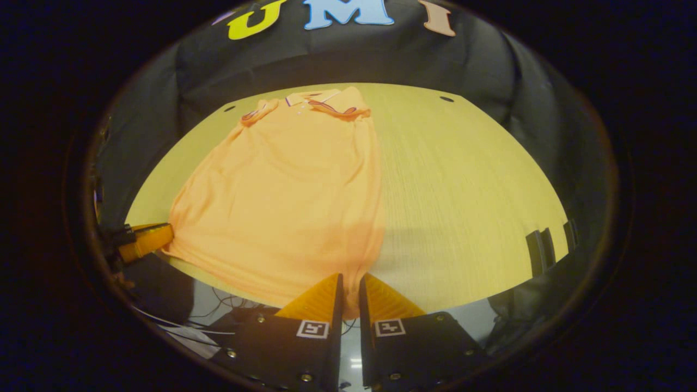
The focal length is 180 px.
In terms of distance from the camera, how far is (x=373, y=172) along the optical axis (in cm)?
22.1

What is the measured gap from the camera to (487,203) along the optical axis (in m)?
0.19

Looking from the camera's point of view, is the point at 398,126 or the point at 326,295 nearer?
the point at 326,295

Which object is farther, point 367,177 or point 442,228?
point 367,177

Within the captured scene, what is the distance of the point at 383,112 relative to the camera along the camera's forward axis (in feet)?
1.12

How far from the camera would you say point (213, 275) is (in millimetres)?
135

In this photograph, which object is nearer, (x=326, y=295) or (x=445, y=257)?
(x=326, y=295)

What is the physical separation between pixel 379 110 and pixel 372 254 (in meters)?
0.35

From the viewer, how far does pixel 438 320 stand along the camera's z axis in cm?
5.7

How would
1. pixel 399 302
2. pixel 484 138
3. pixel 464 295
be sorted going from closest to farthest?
1. pixel 399 302
2. pixel 464 295
3. pixel 484 138

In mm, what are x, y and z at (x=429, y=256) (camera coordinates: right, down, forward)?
(81, 64, 154)

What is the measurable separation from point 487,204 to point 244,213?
0.32 m

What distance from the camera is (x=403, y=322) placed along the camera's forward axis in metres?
0.06

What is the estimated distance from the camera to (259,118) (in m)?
0.34

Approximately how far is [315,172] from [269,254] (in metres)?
0.13

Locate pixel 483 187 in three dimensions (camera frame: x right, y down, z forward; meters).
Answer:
(0.203, -0.022, 0.205)

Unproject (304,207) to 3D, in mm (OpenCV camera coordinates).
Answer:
(-50, 8, 191)

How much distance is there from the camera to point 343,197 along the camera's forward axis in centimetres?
19.7

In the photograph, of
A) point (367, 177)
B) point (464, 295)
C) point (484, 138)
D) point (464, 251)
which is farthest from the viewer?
point (484, 138)

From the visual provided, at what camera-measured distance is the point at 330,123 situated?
0.990 ft

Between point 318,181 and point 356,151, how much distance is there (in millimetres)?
82

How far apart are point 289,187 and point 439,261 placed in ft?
0.65

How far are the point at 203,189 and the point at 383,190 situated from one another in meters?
0.27
